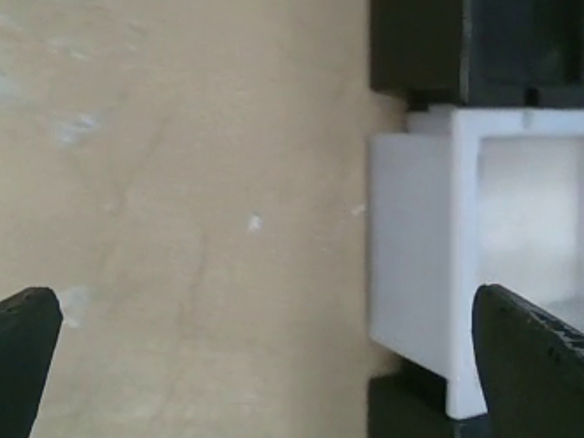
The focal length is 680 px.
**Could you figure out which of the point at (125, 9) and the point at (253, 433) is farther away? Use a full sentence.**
Between the point at (125, 9) and the point at (253, 433), the more distant from the lens is the point at (253, 433).

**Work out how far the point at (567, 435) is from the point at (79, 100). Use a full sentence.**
The real-world distance between the point at (567, 435) and the point at (79, 100) is approximately 0.220 m.

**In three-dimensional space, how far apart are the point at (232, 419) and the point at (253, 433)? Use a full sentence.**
The estimated distance from the point at (253, 433) to the point at (232, 419) is 0.014 m.

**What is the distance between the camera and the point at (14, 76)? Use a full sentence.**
From where the picture was taken, the point at (14, 76) is about 0.253 m away.

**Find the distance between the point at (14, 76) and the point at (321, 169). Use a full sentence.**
The point at (321, 169) lies at a distance from the point at (14, 76) of about 0.137 m.

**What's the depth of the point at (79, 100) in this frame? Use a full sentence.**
The range from the camera to the point at (79, 100) is 0.265 m.

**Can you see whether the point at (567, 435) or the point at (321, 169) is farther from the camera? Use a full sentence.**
Between the point at (567, 435) and the point at (321, 169), the object deeper in the scene is the point at (321, 169).

